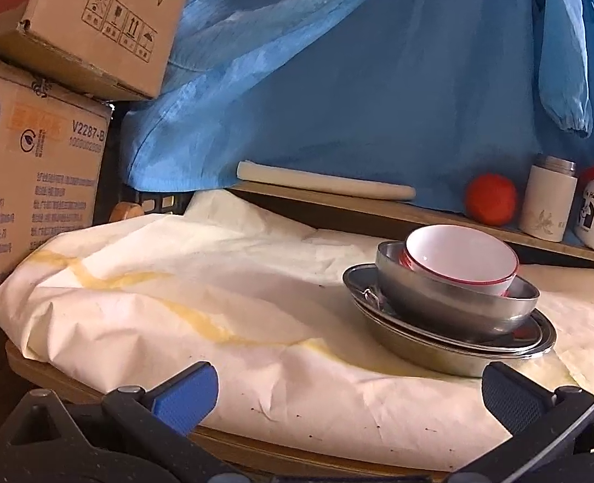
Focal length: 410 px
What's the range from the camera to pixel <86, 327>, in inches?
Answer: 7.8in
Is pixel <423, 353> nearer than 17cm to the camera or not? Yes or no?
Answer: no
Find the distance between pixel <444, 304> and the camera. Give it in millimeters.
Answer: 238mm
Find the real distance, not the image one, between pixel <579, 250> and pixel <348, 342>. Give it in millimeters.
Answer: 386mm
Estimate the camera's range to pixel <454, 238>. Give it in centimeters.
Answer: 31.0cm
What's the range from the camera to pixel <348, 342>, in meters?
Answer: 0.264m
